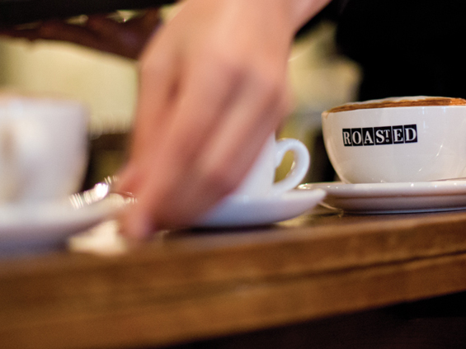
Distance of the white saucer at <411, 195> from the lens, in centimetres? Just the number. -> 55.5
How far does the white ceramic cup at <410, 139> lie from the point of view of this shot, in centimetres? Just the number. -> 59.2
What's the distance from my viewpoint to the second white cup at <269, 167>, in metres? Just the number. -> 0.516
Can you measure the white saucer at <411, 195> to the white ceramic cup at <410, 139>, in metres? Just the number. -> 0.051
